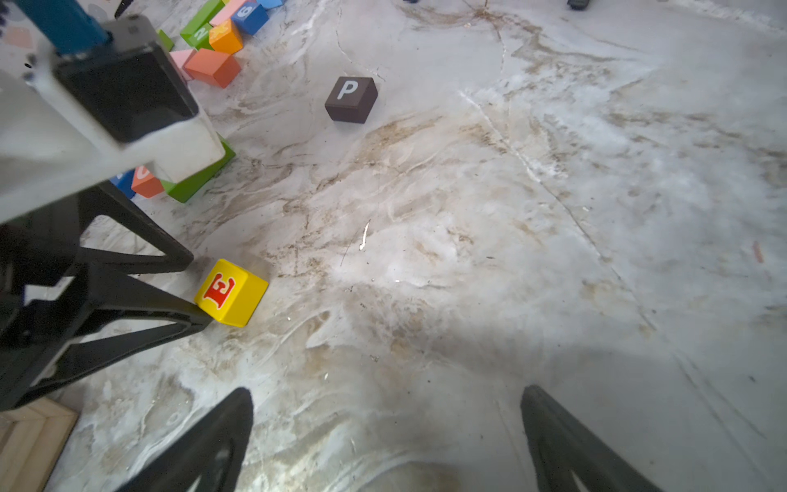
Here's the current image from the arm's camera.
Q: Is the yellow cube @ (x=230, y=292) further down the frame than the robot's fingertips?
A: no
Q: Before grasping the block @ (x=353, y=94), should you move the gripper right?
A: no
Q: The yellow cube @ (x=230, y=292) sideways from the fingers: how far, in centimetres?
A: 9.2 cm left
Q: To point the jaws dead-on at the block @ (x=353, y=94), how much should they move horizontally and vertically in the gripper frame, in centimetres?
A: 2.7 cm left, then 8.9 cm up
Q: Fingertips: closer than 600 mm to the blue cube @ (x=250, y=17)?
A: yes
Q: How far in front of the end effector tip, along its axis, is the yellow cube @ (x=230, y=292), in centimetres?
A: 6.8 cm
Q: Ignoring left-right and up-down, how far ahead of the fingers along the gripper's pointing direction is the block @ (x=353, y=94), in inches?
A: 6.5 in
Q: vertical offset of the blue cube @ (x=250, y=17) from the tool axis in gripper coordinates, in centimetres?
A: 16.1 cm up
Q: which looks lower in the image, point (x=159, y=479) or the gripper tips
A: point (x=159, y=479)
